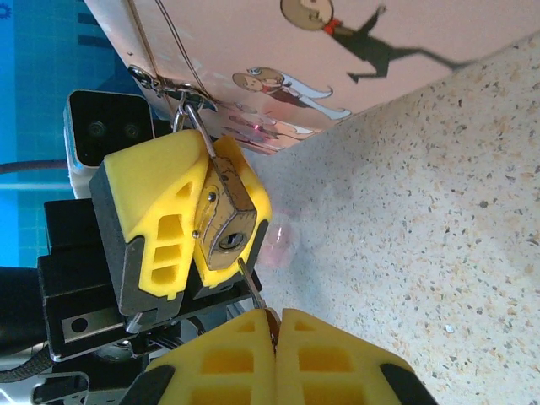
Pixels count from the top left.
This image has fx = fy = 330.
1. The hasp near 170,83, left of the hand or right of it?
Left
2. The keyhole near 229,241, left of the hand or right of it?
Left
3. The padlock near 226,212, left of the hand or right of it?
Left
